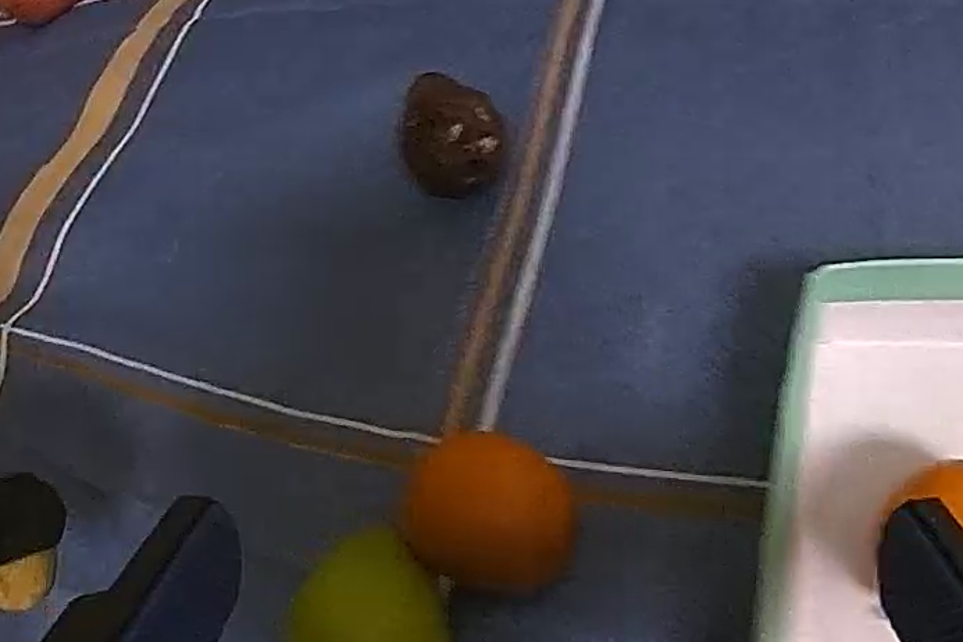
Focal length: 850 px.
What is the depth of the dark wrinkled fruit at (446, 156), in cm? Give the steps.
True span ≈ 3.4 cm
Opposite edges: (437, 197), (465, 84)
Apparent span = √((465 - 437)² + (197 - 84)²) = 116 px
Distance = focal length · true span / apparent span = 850 · 3.4 / 116 = 24.9 cm
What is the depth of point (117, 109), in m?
0.339
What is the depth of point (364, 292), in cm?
24.5
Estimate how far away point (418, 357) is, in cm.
22.8
